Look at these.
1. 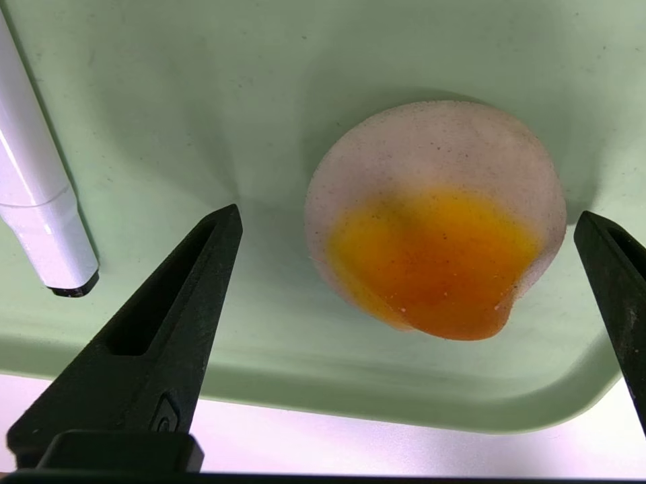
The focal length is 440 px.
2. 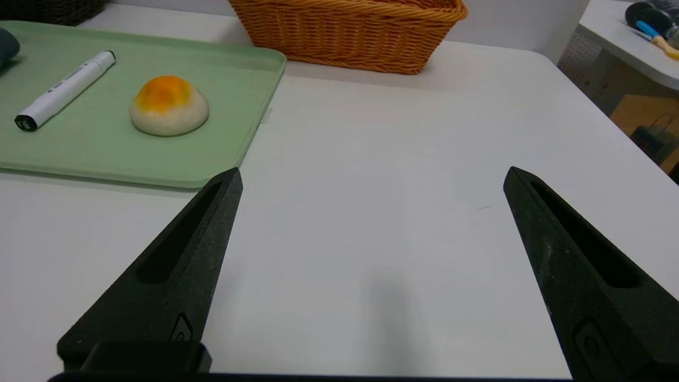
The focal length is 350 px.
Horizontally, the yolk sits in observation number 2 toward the left.
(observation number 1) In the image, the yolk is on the right.
